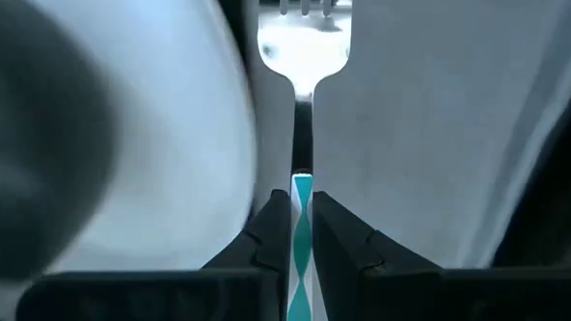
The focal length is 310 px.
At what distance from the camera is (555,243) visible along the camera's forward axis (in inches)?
5.72

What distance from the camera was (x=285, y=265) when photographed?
0.216ft

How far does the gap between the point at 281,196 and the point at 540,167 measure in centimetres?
11.6

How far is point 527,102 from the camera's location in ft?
0.408

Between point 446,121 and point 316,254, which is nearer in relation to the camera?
point 316,254

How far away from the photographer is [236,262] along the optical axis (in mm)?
60

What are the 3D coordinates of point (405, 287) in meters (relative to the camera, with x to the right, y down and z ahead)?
(0.017, 0.018, 0.045)

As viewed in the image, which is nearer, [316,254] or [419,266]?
[419,266]

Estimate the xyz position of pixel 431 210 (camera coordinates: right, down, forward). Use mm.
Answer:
(74, 25, 160)

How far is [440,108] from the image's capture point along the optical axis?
13.6 cm

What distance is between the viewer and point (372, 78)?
13.9 cm

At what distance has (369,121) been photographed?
148 millimetres

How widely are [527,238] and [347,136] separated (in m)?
0.098

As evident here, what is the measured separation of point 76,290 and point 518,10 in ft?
0.487

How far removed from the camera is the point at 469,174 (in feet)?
0.480

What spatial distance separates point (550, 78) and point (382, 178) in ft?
0.250

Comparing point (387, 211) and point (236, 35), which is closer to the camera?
point (236, 35)

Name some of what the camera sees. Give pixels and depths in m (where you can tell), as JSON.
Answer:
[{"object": "fork", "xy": [302, 40], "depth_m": 0.097}, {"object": "plate", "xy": [163, 127]}, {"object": "napkin", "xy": [433, 108], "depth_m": 0.137}]
